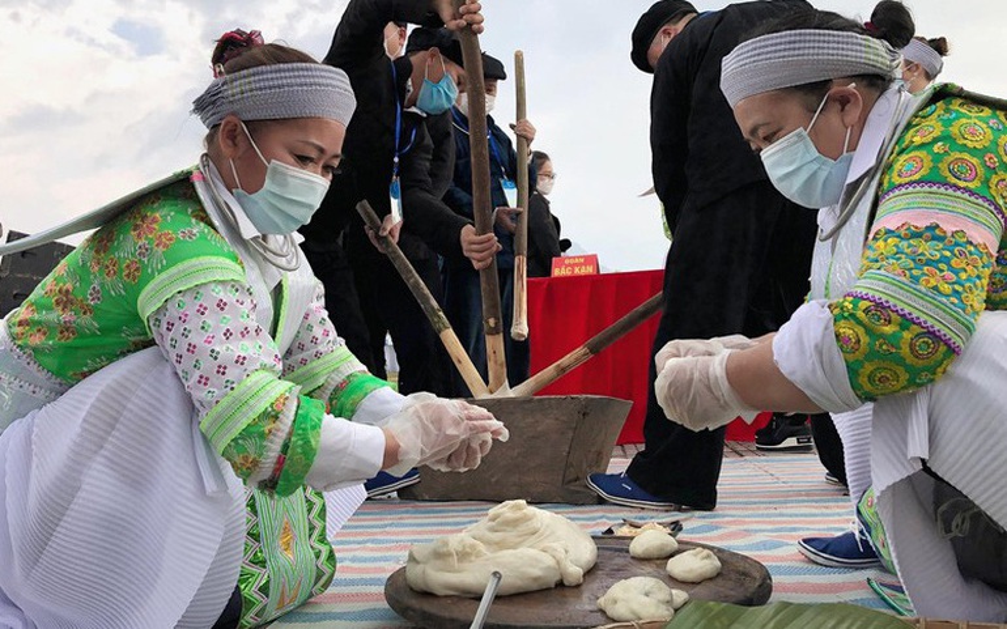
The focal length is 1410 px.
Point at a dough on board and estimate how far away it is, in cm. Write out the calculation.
Position in the image: (504, 552)
Opposite edges: (406, 569), (593, 542)
Apparent size = √((593 − 406)² + (569 − 542)²) = 189 px
Real size ≈ 28.7 cm
Depth = focal length × real size / apparent size = 1410 × 28.7 / 189 = 214.1 cm
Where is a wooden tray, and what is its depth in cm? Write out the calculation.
Position in the image: (535, 453)
Opposite edges: (399, 497), (627, 413)
Apparent size = √((627 − 399)² + (497 − 413)²) = 243 px
Real size ≈ 55.1 cm
Depth = focal length × real size / apparent size = 1410 × 55.1 / 243 = 319.7 cm
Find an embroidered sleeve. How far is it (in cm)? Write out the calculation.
Position in the image: (926, 251)
Opposite edges: (876, 398), (973, 105)
Apparent size = √((973 − 876)² + (398 − 105)²) = 309 px
Real size ≈ 40.9 cm
Depth = focal length × real size / apparent size = 1410 × 40.9 / 309 = 186.6 cm
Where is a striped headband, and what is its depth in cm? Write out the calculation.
Position in the image: (802, 60)
Opposite edges: (721, 71), (896, 50)
Apparent size = √((896 − 721)² + (71 − 50)²) = 176 px
Real size ≈ 25.9 cm
Depth = focal length × real size / apparent size = 1410 × 25.9 / 176 = 207.5 cm
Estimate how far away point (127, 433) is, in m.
1.990
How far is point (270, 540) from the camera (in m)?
2.146
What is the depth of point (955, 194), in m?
1.886
